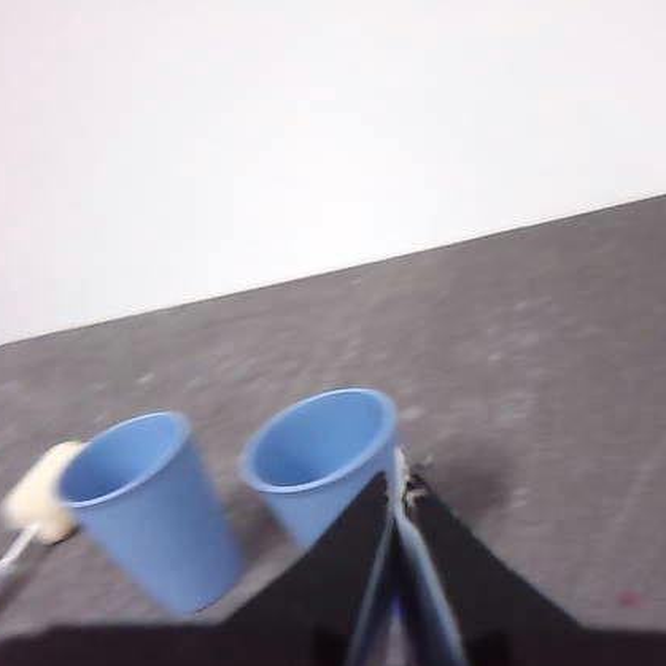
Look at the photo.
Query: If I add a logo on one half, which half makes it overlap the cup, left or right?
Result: left
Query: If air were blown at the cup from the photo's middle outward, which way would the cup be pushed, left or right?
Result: left
